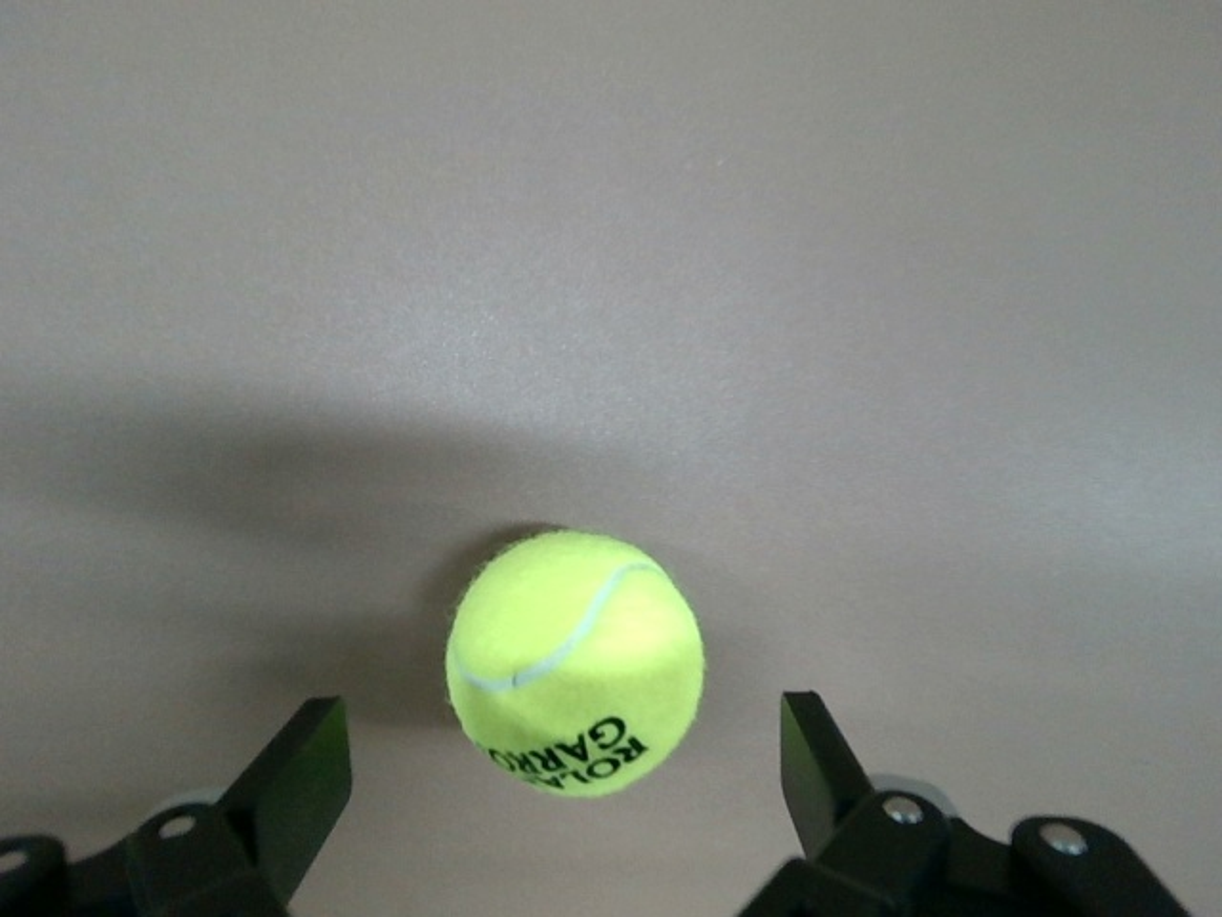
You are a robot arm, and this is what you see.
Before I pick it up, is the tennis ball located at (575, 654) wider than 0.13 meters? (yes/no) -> No
